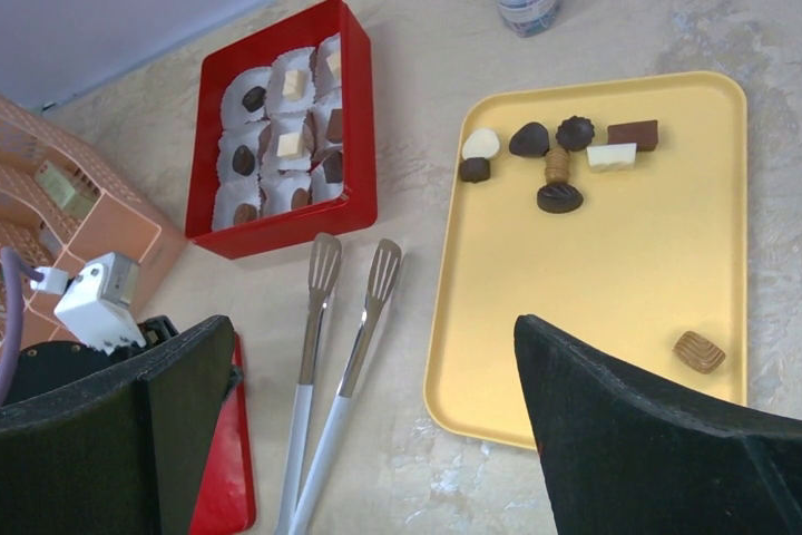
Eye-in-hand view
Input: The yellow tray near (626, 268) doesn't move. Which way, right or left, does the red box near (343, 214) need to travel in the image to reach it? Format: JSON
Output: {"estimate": "right"}
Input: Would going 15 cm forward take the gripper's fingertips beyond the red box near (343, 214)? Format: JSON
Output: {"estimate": false}
